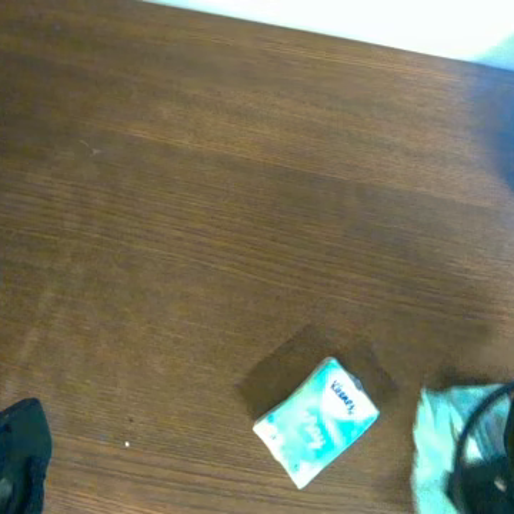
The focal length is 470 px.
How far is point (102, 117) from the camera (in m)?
0.415
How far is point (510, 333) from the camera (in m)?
0.371
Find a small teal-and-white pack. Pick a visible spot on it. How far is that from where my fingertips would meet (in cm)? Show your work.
Where the fingertips would meet: at (276, 422), depth ~ 9.5 cm
Small teal-and-white pack: at (316, 423), depth ~ 31.7 cm
Forward = object depth - fingertip depth = 31.7 - 9.5 = 22.2 cm
Right of the fingertips ~ 2.5 cm
Down from the fingertips ~ 7.9 cm
Straight-line distance = sqrt(forward**2 + right**2 + down**2) = sqrt(22.2**2 + 2.5**2 + 7.9**2) = 23.7 cm
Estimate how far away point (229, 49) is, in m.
0.442
